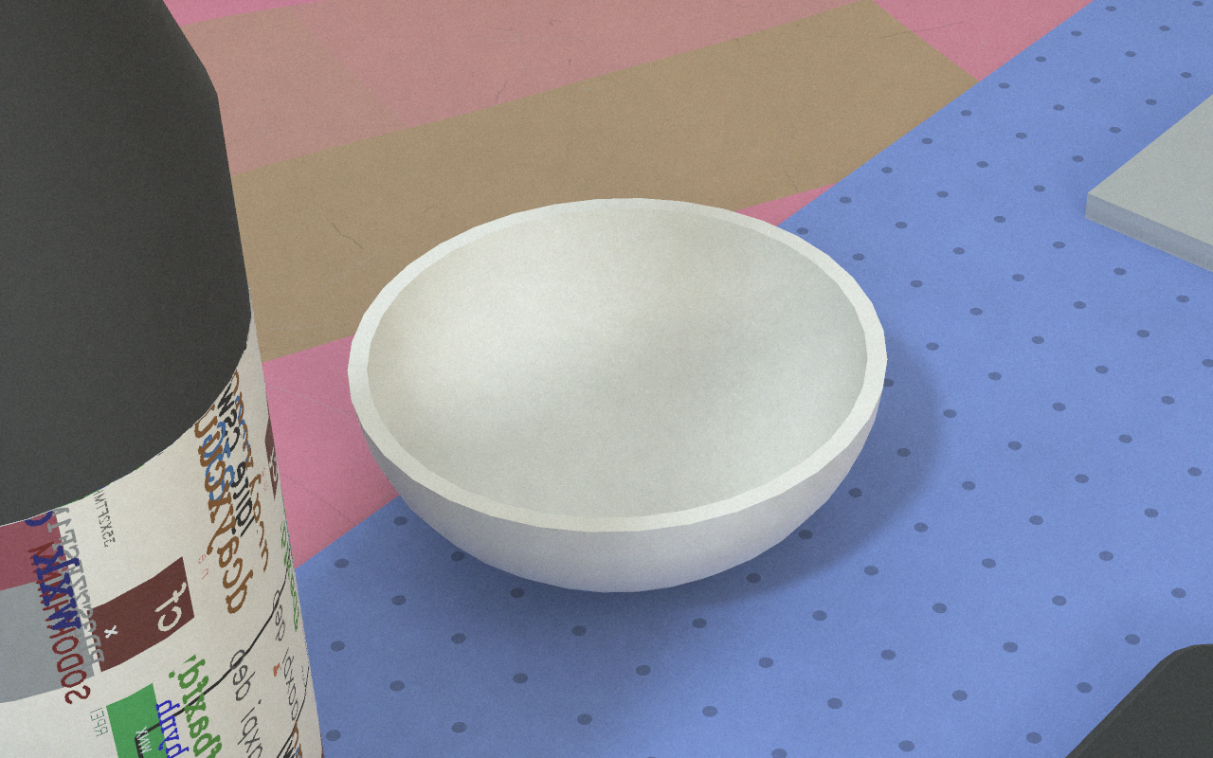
Depth reading at the bowl near (618, 389) in inches?
16.0 inches
Between the point at (103, 756) and the bowl near (618, 389), how far is it in inches?
7.0 inches
What's the as-the-crow-flies distance from the point at (234, 632) to the point at (696, 646) in inches?
5.1 inches
